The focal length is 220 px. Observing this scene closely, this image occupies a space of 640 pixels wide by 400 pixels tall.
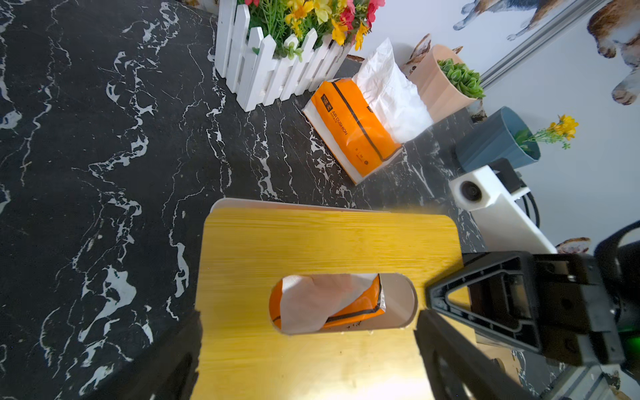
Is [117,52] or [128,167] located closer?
[128,167]

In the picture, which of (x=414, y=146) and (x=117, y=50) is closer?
(x=117, y=50)

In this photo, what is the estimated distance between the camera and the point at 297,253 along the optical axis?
0.164m

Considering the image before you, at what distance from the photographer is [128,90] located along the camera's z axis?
281mm

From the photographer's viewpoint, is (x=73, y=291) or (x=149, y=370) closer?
(x=149, y=370)

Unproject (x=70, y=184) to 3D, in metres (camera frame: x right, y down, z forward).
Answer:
(-0.243, -0.010, 0.223)

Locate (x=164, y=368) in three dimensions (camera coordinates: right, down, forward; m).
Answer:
(-0.048, 0.052, 0.072)

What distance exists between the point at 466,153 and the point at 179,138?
616 millimetres

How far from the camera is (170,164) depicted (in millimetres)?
272

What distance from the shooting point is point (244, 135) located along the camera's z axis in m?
0.331

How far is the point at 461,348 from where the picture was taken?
7.1 centimetres

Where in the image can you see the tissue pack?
[360, 305]

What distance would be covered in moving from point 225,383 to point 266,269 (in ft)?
0.220

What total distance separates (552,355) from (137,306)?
1.147 ft

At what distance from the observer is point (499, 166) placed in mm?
218

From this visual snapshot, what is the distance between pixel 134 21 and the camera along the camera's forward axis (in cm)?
32.0

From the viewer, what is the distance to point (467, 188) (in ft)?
0.724

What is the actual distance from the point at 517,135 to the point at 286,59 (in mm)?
573
